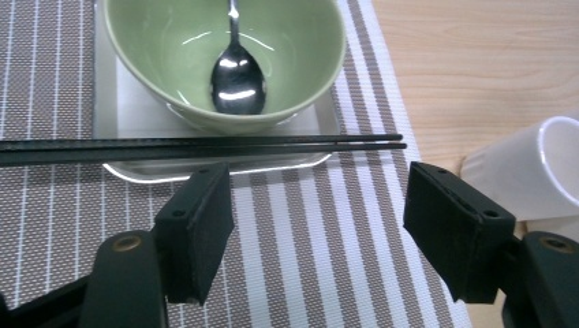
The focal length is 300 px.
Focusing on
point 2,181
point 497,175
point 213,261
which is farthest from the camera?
point 497,175

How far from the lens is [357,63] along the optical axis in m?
0.25

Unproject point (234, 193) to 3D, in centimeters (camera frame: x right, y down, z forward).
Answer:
(-3.6, 1.9, 19.3)

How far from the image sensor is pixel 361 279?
197 mm

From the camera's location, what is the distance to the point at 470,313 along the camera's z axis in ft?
0.69

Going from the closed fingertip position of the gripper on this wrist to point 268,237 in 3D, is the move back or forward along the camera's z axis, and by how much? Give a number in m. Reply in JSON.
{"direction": "forward", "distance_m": 0.076}

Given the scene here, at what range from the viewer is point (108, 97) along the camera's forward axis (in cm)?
19.0

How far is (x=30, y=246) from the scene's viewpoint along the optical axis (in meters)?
0.16

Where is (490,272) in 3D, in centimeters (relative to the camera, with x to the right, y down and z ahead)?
(4.7, 2.6, 6.9)

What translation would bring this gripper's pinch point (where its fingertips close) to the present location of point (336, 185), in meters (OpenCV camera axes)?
(0.024, 0.008, 0.099)

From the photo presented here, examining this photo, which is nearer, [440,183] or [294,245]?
[440,183]

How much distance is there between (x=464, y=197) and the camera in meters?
0.08

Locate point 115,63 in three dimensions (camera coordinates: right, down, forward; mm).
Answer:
(-118, -68, 198)

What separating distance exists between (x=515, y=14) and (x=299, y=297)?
0.39m

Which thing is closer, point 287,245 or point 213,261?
point 213,261

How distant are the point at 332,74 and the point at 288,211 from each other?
92 millimetres

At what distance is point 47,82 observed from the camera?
18.4 cm

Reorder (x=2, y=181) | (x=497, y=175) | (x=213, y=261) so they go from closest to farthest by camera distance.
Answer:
(x=213, y=261)
(x=2, y=181)
(x=497, y=175)

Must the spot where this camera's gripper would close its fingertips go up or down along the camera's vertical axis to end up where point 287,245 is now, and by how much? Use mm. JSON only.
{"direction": "down", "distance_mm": 45}

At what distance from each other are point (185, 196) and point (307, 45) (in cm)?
14.7

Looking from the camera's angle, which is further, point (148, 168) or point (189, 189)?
point (148, 168)

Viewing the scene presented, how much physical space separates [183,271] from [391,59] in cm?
25.7

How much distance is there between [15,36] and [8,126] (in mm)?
63

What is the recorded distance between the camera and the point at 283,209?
0.20m

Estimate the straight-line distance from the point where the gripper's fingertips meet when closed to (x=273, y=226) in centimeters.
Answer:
8.8

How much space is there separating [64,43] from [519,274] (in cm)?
25.9

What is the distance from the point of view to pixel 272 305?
178mm
